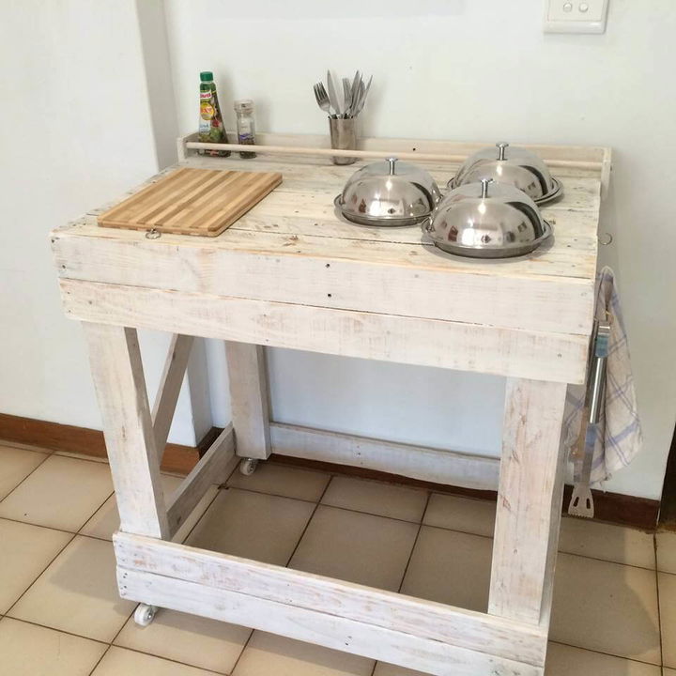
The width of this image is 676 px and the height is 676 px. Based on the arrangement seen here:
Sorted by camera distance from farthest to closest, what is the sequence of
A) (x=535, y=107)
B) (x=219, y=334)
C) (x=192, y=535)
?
(x=192, y=535), (x=535, y=107), (x=219, y=334)

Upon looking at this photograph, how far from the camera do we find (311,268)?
1271 mm

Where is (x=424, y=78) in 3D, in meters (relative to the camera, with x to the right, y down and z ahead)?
(0.18, -0.55, 1.71)

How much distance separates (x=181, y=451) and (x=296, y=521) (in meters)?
0.40

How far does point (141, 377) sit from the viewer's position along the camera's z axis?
1551mm

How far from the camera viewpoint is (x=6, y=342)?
7.34ft

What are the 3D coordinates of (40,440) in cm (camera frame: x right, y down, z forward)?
(-87, 30, 237)

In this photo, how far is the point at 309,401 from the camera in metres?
2.16

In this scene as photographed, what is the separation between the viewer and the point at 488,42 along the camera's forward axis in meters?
1.64

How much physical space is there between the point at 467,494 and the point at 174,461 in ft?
2.66

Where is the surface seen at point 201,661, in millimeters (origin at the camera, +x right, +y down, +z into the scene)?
(-283, 669, 1663)

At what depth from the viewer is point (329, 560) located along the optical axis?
75.1 inches

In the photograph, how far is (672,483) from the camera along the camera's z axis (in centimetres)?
218

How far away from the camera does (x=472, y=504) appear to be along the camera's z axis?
209cm

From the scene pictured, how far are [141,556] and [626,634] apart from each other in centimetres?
104

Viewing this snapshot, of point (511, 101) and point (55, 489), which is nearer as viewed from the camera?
point (511, 101)

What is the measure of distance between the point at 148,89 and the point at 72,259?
1.85 ft

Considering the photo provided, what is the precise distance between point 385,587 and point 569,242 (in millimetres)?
936

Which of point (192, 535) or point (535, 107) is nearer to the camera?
point (535, 107)

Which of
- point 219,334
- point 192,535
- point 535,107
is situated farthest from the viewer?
point 192,535

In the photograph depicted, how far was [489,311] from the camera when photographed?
1.21 metres

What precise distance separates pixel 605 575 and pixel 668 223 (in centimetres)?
81

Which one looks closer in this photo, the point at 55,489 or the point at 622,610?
the point at 622,610
